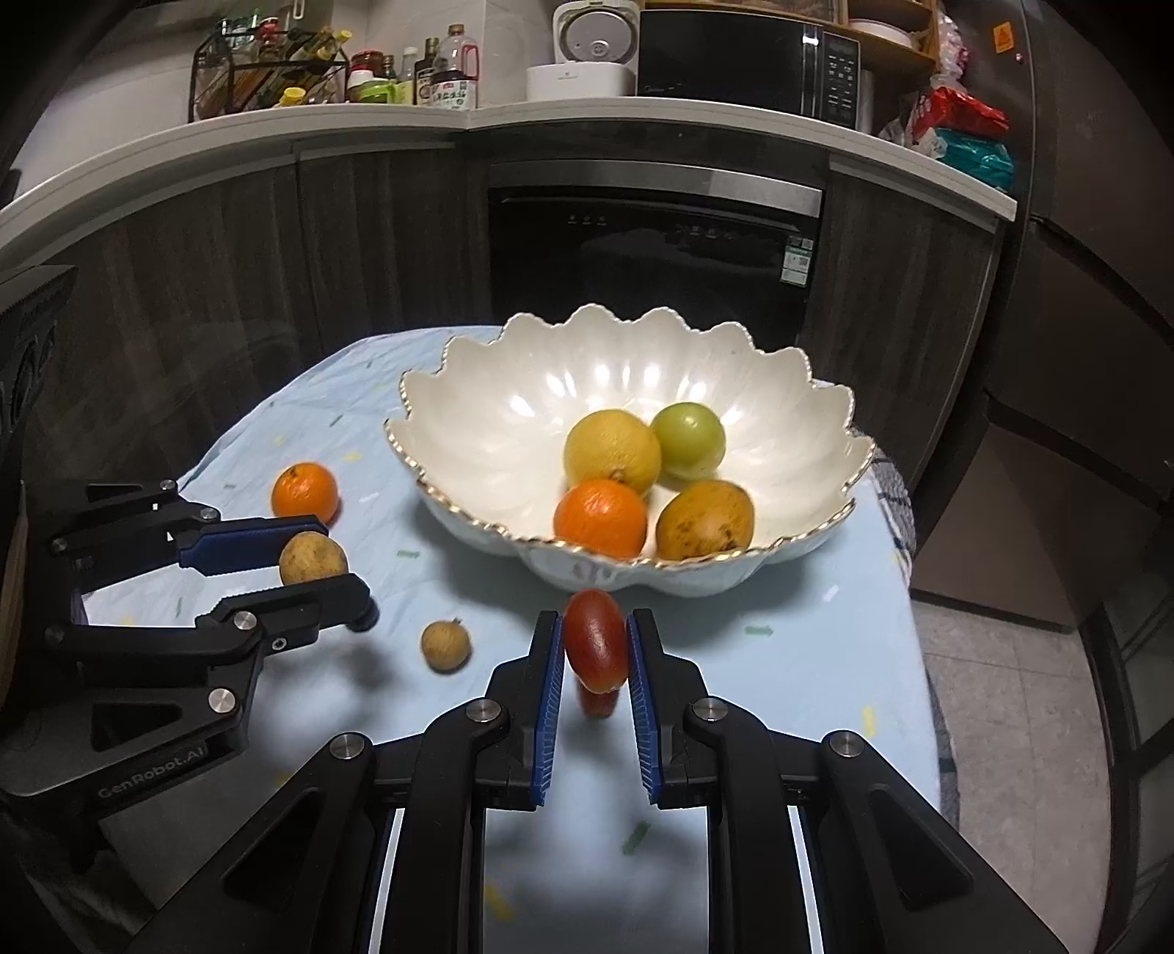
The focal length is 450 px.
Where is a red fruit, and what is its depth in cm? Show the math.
Pixel: (593, 630)
Edges: (587, 590), (603, 693)
Size in the image = sqrt((603 - 587)**2 + (693 - 590)**2) = 104 px
True size ~ 2.9 cm
Depth = focal length * true size / size in the image = 450 * 2.9 / 104 = 12.5 cm
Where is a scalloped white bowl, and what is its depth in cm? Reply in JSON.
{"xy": [483, 432], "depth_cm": 30.3}
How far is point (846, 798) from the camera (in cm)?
5.2
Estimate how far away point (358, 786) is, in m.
0.056
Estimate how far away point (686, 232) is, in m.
0.641
